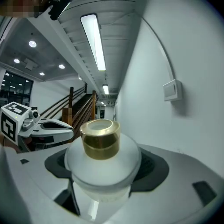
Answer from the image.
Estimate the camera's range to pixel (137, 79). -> 31.2 in
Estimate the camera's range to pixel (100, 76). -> 90.6 in
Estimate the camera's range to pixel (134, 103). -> 36.7 in
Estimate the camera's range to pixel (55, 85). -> 85.4 in
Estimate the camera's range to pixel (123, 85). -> 72.7 in
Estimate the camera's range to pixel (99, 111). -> 182.7 in
